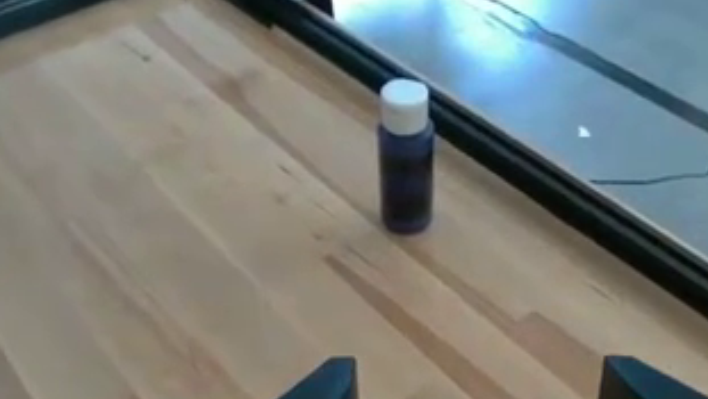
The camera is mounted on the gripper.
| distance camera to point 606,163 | 5.9 ft |
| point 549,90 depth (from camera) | 6.7 ft |
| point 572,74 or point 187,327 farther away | point 572,74 |
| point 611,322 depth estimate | 1.4 ft |
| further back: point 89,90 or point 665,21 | point 665,21 |
